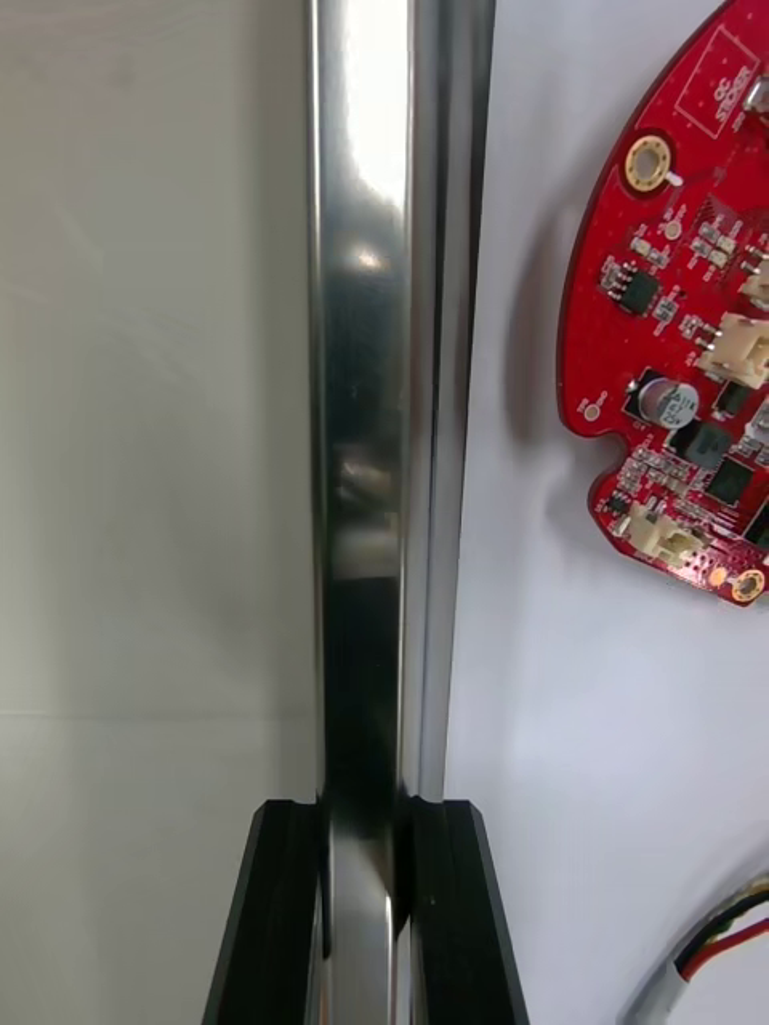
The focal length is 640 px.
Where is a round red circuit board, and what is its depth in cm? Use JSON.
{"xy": [689, 369], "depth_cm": 9.8}
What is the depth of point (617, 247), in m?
0.090
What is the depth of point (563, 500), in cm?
11.2
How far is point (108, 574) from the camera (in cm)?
11.6
